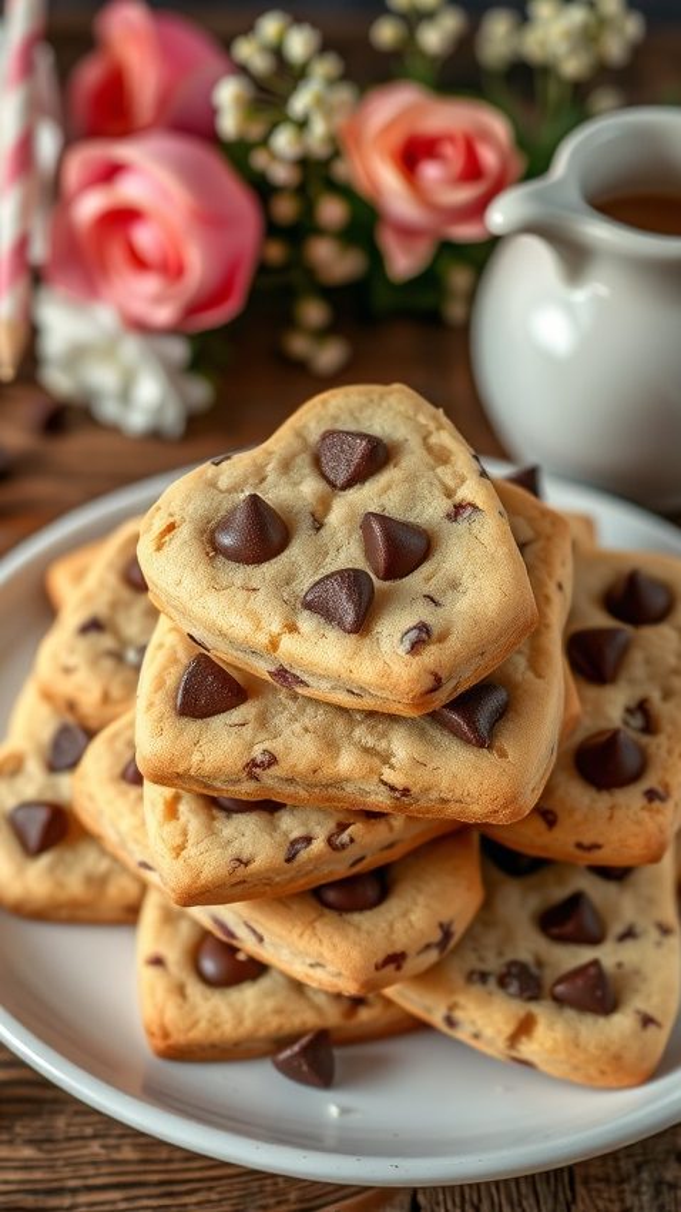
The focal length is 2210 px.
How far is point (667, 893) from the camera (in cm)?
43.3
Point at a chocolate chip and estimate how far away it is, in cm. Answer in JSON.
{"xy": [251, 532], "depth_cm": 39.1}
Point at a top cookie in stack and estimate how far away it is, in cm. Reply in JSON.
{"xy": [346, 556], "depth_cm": 39.4}
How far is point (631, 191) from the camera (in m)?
0.503
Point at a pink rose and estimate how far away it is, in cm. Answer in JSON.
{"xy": [156, 231], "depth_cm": 54.2}
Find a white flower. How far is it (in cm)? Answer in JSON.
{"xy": [116, 367], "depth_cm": 56.5}
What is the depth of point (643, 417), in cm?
50.6
